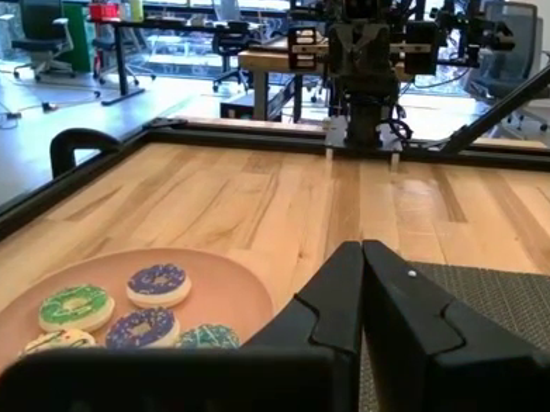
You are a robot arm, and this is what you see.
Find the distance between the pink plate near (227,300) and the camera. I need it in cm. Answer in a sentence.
Seen from the camera, the pink plate near (227,300) lies at a depth of 36.7cm.

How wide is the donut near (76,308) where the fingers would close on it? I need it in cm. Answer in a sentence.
The donut near (76,308) is roughly 4.9cm across.

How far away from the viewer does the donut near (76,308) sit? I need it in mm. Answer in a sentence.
The estimated depth of the donut near (76,308) from the camera is 331mm.

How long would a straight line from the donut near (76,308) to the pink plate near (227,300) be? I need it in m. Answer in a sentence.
Measured point to point, the donut near (76,308) and the pink plate near (227,300) are 0.109m apart.

